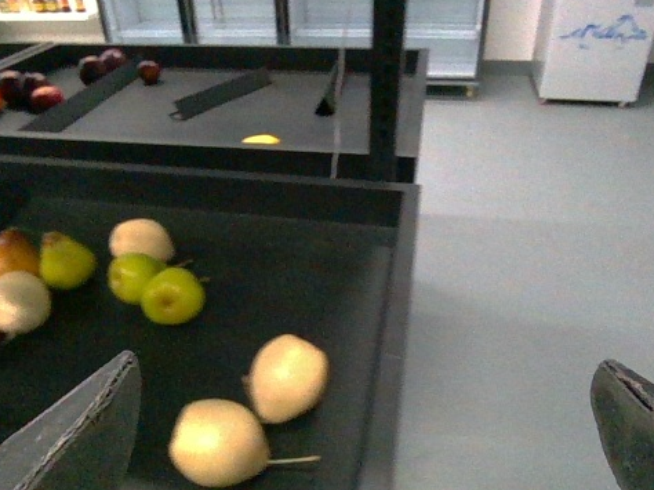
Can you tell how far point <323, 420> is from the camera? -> 59 cm
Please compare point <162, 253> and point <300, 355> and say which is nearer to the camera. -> point <300, 355>
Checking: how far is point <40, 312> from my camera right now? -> 70 cm
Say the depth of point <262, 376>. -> 58 cm
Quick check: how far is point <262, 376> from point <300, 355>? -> 5 cm
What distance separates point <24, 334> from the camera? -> 70 cm
